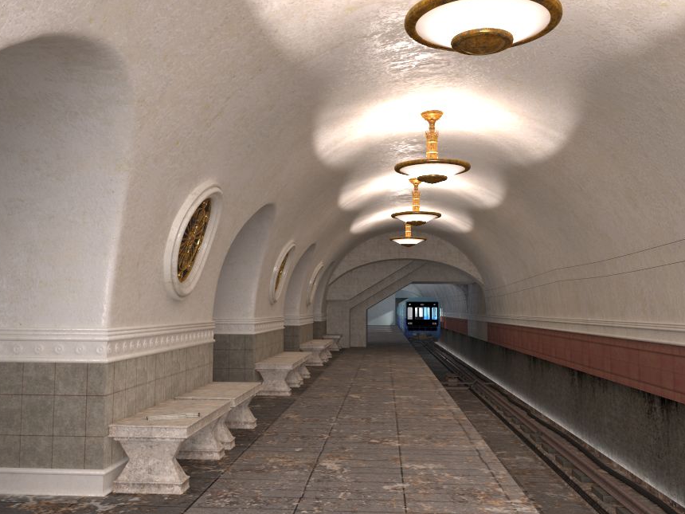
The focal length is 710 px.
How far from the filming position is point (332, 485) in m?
5.56

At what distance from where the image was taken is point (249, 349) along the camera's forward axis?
36.8 feet

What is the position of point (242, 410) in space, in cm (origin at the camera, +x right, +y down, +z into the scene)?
(-116, 179, 821)

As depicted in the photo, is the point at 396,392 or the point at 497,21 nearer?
the point at 497,21

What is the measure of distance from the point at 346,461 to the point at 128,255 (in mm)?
2708

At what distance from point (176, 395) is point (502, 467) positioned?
3.20 metres

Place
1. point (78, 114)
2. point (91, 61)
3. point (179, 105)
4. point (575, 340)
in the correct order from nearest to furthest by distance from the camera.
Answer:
1. point (91, 61)
2. point (78, 114)
3. point (179, 105)
4. point (575, 340)

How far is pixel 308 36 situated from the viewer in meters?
5.92

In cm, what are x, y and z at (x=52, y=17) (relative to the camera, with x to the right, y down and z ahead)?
(-140, -116, 339)

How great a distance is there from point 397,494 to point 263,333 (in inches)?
277

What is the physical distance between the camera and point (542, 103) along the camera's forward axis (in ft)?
26.9

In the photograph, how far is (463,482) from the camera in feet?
18.7

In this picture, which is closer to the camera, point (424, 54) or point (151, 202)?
point (151, 202)

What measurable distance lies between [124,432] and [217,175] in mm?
2760

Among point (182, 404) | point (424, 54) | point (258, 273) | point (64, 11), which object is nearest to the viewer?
point (64, 11)

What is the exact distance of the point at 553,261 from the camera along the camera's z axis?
540 inches

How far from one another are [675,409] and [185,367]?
602cm

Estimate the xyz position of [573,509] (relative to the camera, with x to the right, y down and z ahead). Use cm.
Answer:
(294, 321, 905)

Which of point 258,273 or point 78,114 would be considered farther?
point 258,273

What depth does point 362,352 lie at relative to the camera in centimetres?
2257

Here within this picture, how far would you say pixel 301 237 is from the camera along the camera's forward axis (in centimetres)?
1375

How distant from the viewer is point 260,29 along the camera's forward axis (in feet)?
17.4

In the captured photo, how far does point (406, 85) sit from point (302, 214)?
14.7ft
